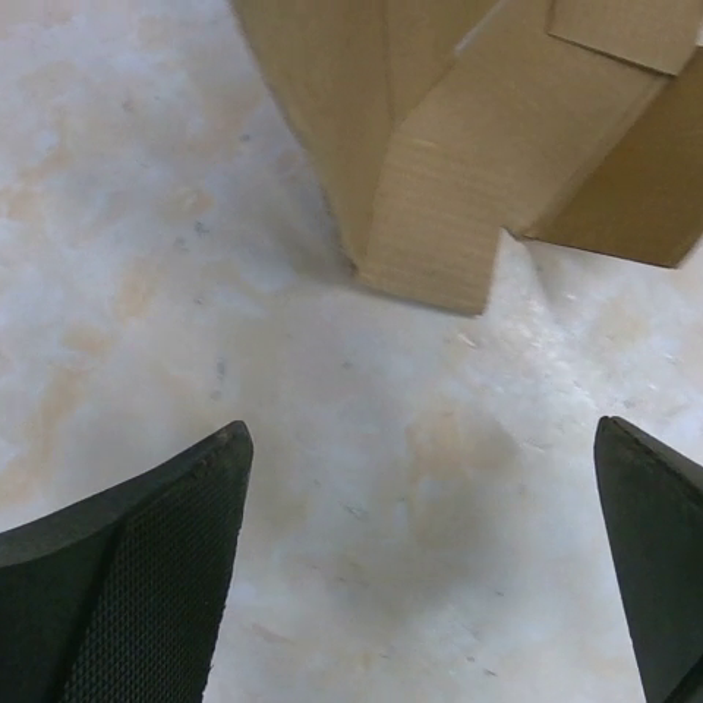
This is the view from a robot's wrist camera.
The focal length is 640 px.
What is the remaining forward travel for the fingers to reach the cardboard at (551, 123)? Roughly 9.5 centimeters.
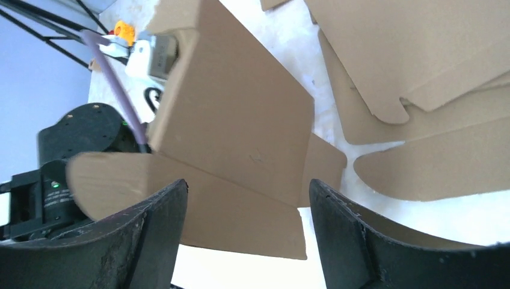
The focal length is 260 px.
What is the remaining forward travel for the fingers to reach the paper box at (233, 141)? Roughly 5.4 centimeters.
